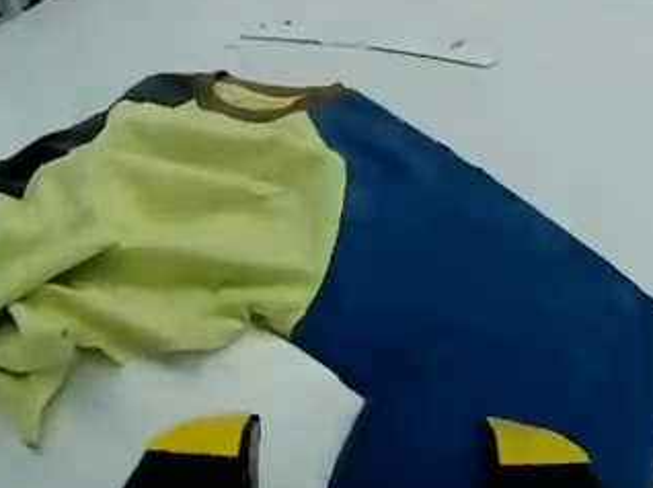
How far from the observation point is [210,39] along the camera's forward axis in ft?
1.498

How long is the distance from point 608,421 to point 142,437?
19.3 centimetres

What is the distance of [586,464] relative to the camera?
0.245 ft

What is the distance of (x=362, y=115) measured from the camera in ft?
0.959

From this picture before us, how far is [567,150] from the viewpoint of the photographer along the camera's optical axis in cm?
25.1

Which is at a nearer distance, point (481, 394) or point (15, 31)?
point (481, 394)

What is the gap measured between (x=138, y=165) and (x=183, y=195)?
0.037m

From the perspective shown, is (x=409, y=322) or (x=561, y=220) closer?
(x=409, y=322)

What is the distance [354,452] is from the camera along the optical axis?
150 mm

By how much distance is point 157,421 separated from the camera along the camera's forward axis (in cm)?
17.0

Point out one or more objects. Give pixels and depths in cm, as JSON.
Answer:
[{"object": "blue hem", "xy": [504, 329], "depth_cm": 17.2}]

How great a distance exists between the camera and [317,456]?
15.3 centimetres

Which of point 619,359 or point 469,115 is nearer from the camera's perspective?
point 619,359

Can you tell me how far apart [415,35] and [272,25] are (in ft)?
0.569

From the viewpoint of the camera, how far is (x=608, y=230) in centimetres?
20.4

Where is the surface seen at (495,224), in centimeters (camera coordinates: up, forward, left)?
(0.9, 21.4, -8.8)

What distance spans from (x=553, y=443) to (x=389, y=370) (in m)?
0.089

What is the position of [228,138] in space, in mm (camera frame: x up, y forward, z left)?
(68, 271, 64)
